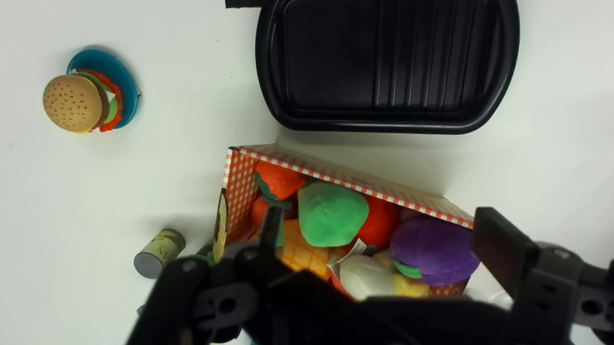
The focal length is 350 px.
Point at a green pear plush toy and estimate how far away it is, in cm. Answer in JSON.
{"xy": [332, 214], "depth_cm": 32.0}
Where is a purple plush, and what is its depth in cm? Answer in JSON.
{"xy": [434, 251], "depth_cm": 32.8}
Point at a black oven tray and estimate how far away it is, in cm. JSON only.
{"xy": [379, 125], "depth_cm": 38.4}
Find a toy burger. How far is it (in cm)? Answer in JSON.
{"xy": [74, 102], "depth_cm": 39.4}
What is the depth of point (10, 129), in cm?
49.6
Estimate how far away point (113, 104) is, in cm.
42.4
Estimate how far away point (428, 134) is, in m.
0.38
